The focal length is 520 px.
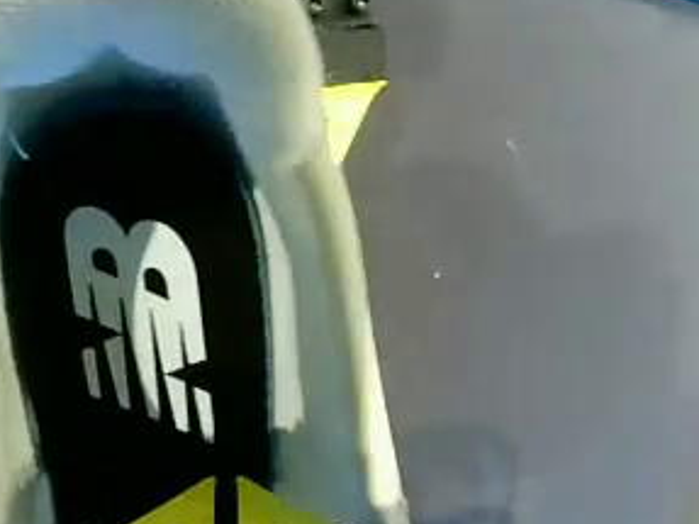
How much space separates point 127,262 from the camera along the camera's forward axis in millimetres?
100

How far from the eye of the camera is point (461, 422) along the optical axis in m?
0.19

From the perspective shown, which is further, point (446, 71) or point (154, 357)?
point (446, 71)

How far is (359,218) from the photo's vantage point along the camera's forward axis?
16.9 centimetres

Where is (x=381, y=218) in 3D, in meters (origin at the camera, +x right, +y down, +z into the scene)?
(0.011, -0.015, 0.173)

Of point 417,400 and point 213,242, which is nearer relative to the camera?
point 213,242

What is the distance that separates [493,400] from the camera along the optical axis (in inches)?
7.72

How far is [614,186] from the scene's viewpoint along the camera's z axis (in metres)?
0.22

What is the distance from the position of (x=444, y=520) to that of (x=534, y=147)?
155 millimetres

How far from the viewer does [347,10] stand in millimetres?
107

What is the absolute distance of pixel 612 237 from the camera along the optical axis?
0.22 metres

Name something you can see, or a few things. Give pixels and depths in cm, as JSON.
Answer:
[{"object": "insole", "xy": [149, 266], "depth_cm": 10.4}]

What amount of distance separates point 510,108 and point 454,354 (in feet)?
0.32

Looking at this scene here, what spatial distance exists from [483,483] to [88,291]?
0.573 ft

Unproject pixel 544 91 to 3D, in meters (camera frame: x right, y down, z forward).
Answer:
(0.086, -0.072, 0.201)

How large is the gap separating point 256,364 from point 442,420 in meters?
0.11

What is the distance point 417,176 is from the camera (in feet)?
0.58

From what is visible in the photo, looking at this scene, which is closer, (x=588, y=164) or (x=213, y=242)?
(x=213, y=242)
